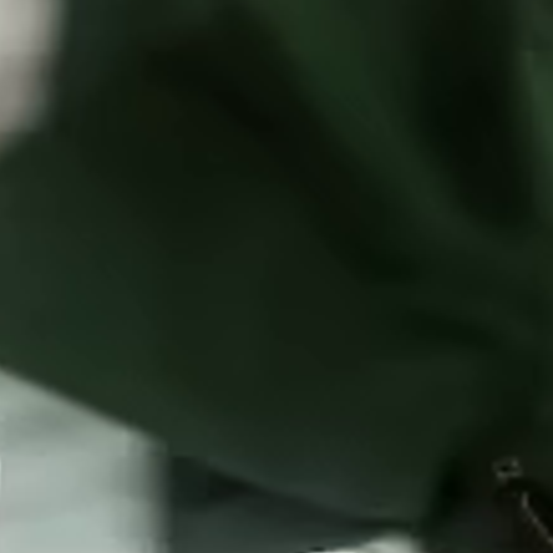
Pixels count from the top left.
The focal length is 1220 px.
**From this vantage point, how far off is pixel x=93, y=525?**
The camera is 28.4 centimeters from pixel x=93, y=525.

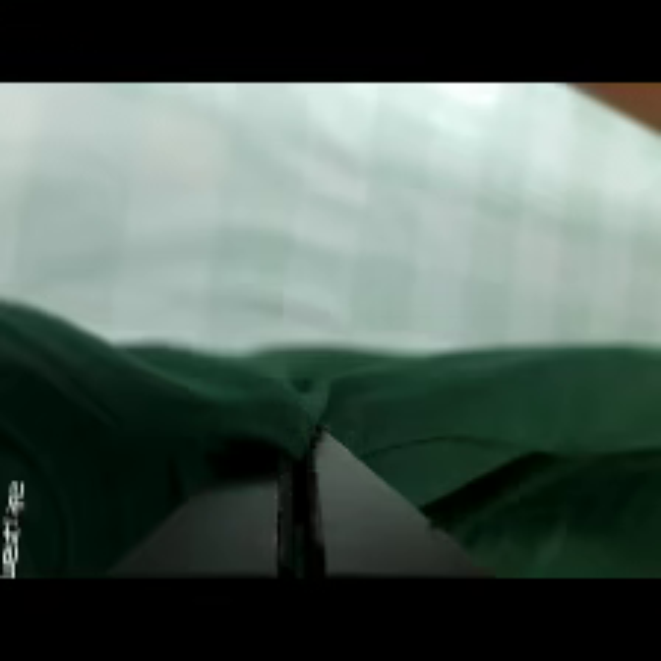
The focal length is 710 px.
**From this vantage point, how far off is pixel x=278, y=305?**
The camera is 32.3 centimeters from pixel x=278, y=305.

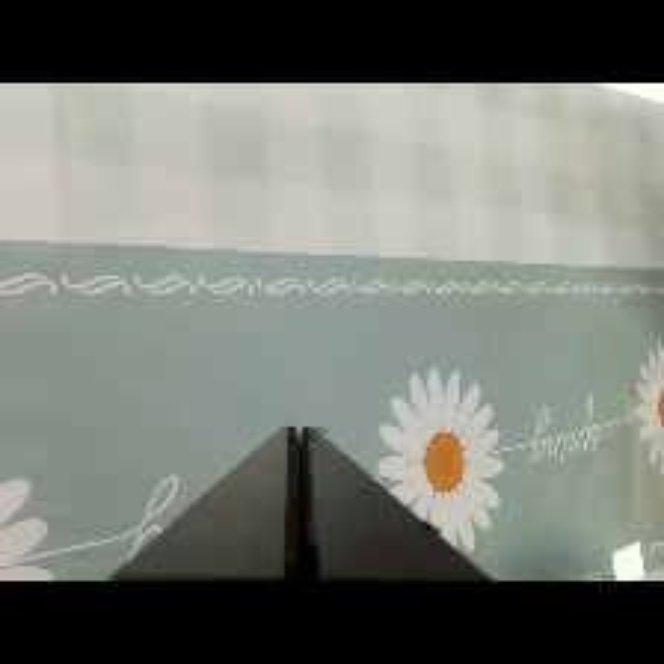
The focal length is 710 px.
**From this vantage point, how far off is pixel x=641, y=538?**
The camera is 60.3 centimeters from pixel x=641, y=538.

